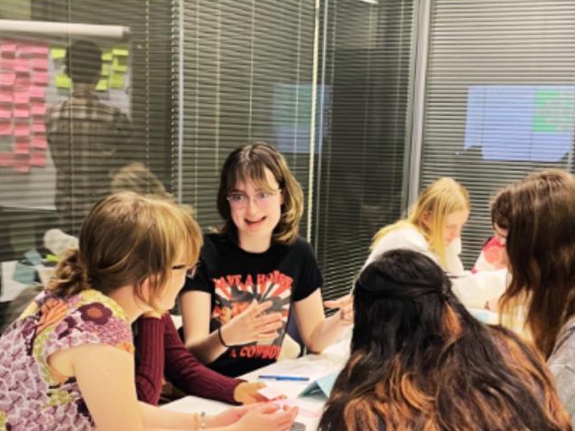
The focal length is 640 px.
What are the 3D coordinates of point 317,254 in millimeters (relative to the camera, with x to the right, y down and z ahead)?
(198, 265, 4300)

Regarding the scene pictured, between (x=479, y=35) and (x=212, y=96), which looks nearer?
(x=212, y=96)

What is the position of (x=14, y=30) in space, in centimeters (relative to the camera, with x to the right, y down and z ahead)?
(-107, -72, 251)

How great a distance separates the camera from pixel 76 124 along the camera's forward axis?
107 inches

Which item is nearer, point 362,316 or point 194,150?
point 362,316

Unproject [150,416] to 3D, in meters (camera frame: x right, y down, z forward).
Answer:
(-0.35, 0.51, 1.63)

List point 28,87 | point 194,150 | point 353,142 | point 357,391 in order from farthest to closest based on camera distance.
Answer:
point 353,142
point 194,150
point 28,87
point 357,391

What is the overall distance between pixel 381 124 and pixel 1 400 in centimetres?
368

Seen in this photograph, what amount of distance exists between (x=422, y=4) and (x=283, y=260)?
303 cm

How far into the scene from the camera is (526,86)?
14.8 ft

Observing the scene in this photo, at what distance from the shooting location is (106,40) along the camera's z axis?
2.82 m

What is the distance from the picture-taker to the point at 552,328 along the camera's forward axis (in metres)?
1.57

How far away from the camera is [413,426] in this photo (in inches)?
34.7

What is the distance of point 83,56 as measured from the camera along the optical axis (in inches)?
108

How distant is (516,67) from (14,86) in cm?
339

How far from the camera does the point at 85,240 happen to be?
55.9 inches

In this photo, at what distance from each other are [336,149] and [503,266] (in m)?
1.43

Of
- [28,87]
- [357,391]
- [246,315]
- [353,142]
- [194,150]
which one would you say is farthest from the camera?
[353,142]

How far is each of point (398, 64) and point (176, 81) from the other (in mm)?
2061

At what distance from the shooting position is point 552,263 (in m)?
1.58

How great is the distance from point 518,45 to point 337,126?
1.41 m

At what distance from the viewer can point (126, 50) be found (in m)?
2.91

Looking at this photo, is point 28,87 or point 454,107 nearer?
point 28,87
